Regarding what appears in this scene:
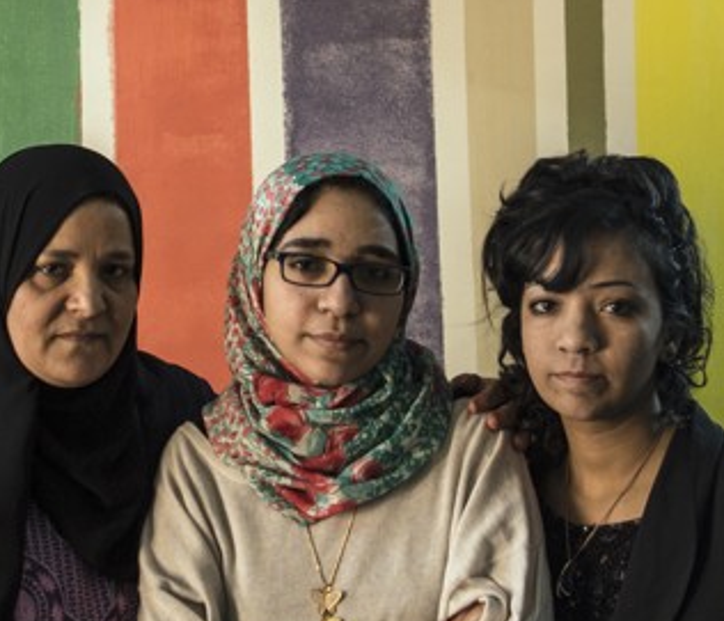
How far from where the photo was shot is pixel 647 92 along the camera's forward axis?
2.78 m

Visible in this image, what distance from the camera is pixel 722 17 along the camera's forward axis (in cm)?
278

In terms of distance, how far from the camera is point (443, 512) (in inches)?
70.5

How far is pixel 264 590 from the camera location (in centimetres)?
176

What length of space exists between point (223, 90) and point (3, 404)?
1039mm

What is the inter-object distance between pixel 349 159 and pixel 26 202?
388mm

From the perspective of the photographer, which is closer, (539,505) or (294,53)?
(539,505)

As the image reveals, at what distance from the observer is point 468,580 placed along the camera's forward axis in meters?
1.73

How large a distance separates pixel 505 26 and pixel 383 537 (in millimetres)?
1256

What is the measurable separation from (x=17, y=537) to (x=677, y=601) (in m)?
0.74

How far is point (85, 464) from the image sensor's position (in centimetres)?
185

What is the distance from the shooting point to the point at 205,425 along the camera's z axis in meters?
1.88

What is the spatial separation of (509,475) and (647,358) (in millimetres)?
209

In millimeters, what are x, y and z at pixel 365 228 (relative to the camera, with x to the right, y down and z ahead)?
(4, -95, 1790)

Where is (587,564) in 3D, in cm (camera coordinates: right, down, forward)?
(26, 30, 184)

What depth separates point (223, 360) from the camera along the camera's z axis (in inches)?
107

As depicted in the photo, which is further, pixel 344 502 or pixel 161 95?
pixel 161 95

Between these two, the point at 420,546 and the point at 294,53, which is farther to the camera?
the point at 294,53

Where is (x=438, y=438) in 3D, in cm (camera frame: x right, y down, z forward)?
(9, 15, 183)

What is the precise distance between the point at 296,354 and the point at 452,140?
3.42 ft

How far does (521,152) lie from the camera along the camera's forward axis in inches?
109
